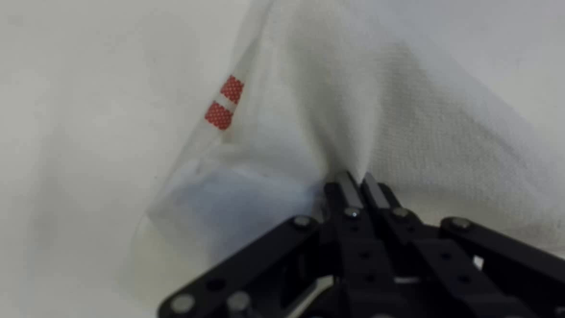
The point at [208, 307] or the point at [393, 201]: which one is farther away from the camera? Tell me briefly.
My answer is the point at [393, 201].
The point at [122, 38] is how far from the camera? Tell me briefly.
173 mm or so.
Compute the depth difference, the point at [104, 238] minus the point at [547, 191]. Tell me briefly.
Roughly 33 mm.
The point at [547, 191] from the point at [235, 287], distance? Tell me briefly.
roughly 146 mm
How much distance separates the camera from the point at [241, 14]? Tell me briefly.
167 mm, roughly.
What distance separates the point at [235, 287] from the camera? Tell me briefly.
Close to 91 mm.
